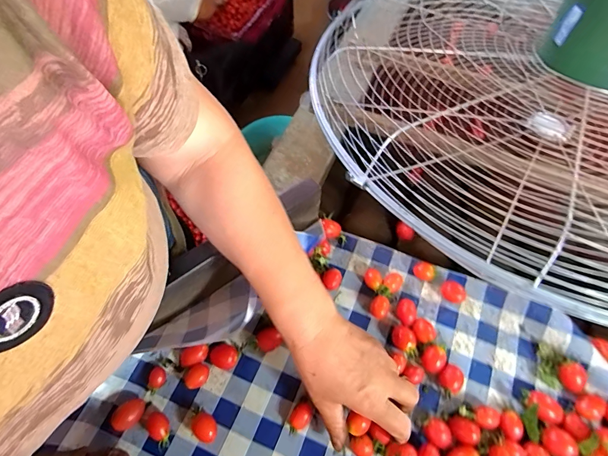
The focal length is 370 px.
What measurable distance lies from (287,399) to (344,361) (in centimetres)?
11.0

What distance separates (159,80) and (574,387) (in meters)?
0.504

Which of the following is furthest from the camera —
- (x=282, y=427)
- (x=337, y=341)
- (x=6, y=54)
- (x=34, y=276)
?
(x=282, y=427)

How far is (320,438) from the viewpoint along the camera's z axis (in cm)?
37.8

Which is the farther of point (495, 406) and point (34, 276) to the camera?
point (495, 406)

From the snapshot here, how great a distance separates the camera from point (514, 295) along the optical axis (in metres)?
0.456

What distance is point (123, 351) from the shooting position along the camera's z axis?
23.0 centimetres

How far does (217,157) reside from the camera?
30.2cm

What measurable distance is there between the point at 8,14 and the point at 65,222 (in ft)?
0.269

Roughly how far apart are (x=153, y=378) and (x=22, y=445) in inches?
7.20

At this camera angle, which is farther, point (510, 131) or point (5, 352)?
point (510, 131)

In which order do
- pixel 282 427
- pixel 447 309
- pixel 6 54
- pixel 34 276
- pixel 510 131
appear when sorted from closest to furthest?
pixel 6 54 → pixel 34 276 → pixel 282 427 → pixel 447 309 → pixel 510 131

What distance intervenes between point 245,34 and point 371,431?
1.619 metres

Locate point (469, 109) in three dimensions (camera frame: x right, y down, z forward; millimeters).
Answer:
(272, -194, 598)

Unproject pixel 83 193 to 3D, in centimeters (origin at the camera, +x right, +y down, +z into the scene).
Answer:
(-10.0, -1.6, 16.8)

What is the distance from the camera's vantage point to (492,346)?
43.1cm

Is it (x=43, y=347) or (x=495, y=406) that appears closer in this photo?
(x=43, y=347)

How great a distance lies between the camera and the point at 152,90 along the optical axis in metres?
0.212

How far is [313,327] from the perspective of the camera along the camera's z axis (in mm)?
326

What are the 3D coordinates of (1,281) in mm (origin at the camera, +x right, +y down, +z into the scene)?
(-131, 23, 160)

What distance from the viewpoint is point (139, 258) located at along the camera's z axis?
208 millimetres

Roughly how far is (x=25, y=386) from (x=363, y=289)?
351mm

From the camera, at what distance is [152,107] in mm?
219
